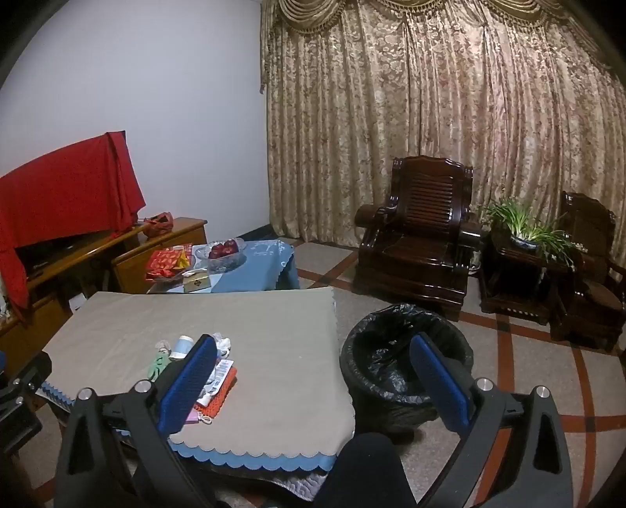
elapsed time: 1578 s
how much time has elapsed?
1578 seconds have elapsed.
Need depth of the cup at pixel column 183, row 346 from the camera. I need it in centimeters. Answer in JSON.
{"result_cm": 58}
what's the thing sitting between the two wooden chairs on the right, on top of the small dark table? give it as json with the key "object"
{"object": "potted plant"}
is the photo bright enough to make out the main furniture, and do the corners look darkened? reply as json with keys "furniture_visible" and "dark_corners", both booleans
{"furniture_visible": true, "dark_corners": true}
I wonder if the spot at pixel column 317, row 232 is further away from the camera than the spot at pixel column 117, row 311. Answer in JSON.
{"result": true}
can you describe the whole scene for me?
it's a room with a tiled floor, a plain pale wall and big patterned curtains across the back. there are dark wooden armchairs with a potted plant between them, and a red cloth draped over something on the left. in front there's a covered table with a small pile of items on it, a bin lined with a black bag, and gripper arms with blue pads along the bottom edge.
Quick one: depth of the spot at pixel column 125, row 338? I need it in centimeters. Answer in JSON.
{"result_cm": 63}
